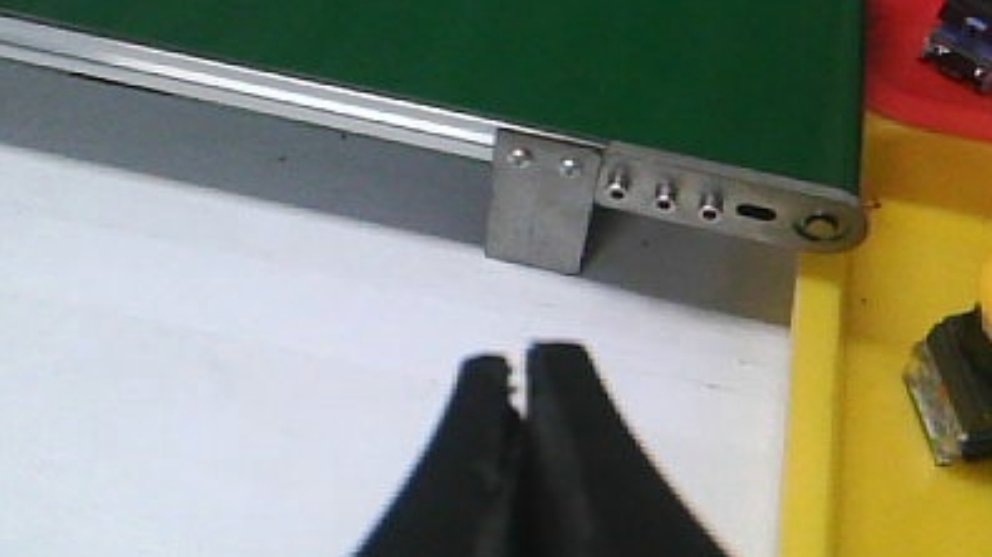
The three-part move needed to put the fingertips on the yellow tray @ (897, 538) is 0.109 meters to the right, 0.177 meters down and 0.203 meters forward.
